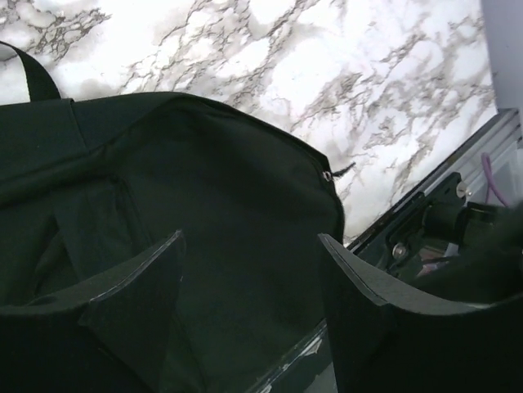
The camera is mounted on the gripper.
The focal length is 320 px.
### would 3.8 cm of forward travel leave the gripper short of the bag @ column 104, row 176
Answer in JSON.
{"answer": true}

### Is the bag @ column 104, row 176 left or right of the gripper, and by how much? Answer in centimeters. Answer in JSON. Use signs: + is left.
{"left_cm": 10.7}

